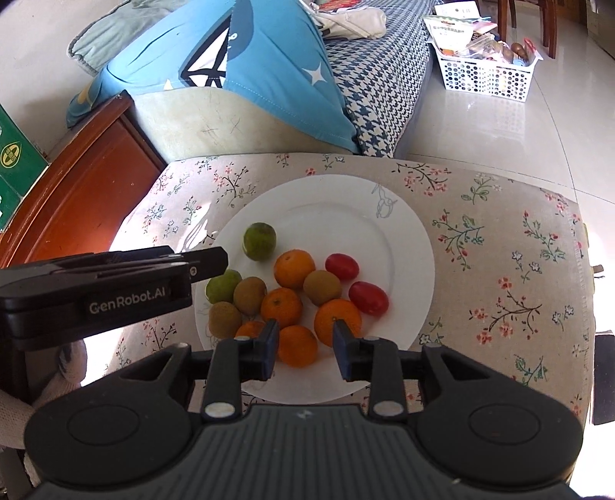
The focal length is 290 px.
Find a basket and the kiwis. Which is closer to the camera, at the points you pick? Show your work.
Basket: pixel (486, 73), depth ≈ 70.0 cm
Kiwis: pixel (250, 295), depth ≈ 21.7 cm
Depths: 21.7 < 70.0
Closer: kiwis
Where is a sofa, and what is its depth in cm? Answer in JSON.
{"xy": [384, 85], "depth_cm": 43.0}
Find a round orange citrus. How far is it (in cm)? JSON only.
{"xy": [298, 345], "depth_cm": 18.1}
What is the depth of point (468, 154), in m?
0.704
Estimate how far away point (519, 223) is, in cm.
19.4
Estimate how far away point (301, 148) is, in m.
0.314
